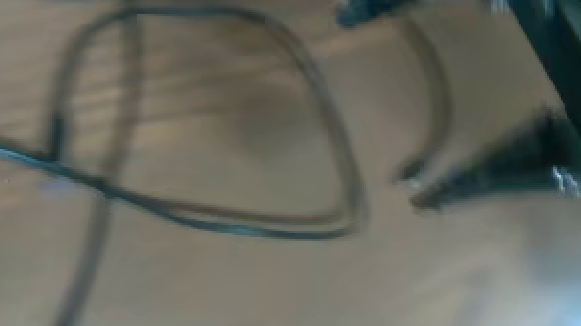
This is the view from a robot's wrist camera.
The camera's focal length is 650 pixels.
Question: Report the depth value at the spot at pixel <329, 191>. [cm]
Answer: about 44.2 cm

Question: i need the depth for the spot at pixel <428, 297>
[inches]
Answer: about 17.7 in

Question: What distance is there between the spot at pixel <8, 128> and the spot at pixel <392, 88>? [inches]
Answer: about 11.5 in

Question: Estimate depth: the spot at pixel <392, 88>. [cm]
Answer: about 51.4 cm

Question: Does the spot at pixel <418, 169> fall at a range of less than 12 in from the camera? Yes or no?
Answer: no

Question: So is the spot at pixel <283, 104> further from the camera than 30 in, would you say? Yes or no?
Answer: no

